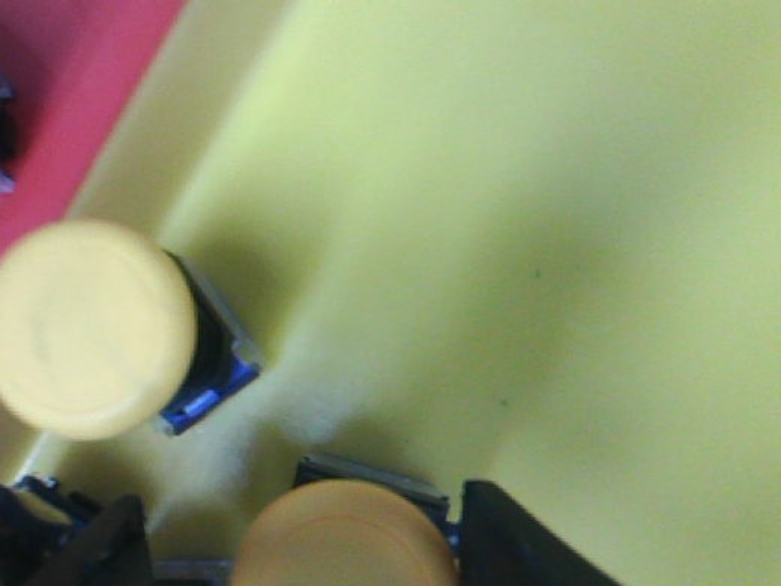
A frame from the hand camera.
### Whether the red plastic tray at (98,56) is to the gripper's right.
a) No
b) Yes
a

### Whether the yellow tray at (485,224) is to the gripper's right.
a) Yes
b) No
a

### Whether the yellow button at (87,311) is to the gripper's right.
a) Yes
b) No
b

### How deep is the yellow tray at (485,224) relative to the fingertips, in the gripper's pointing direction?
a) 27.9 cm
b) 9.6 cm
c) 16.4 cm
b

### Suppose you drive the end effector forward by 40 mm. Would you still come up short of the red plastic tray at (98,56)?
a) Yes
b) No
a

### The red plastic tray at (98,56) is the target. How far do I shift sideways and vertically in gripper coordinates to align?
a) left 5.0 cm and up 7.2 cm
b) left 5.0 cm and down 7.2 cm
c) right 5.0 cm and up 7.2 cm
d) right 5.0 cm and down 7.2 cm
a

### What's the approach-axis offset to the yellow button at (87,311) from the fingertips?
2.2 cm

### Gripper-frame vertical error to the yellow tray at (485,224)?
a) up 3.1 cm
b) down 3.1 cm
a

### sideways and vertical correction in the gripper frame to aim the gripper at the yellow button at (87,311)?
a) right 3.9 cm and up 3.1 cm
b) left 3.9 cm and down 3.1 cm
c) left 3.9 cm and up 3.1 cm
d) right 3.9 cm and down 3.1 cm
c

